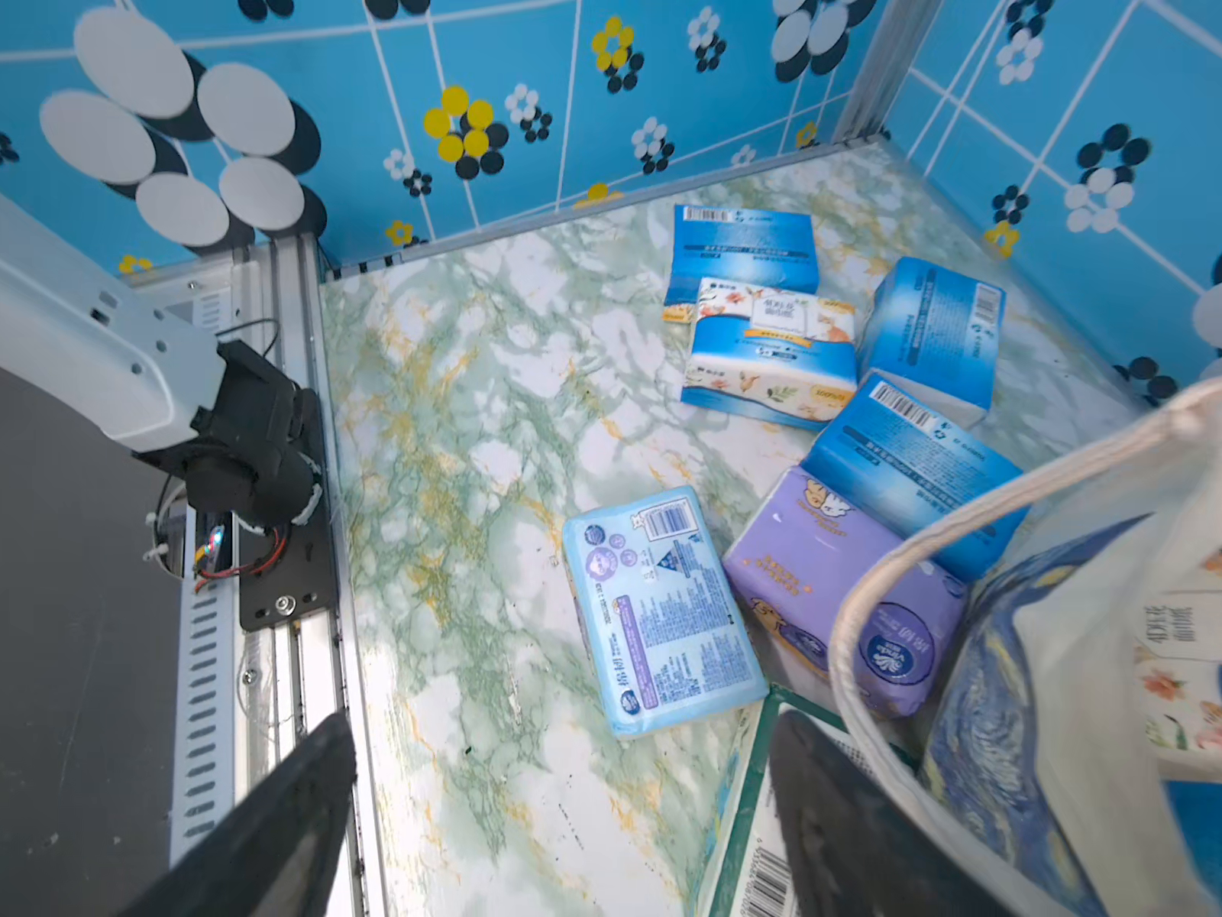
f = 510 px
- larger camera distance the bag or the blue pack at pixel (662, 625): The blue pack
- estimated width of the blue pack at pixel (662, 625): 10.1 cm
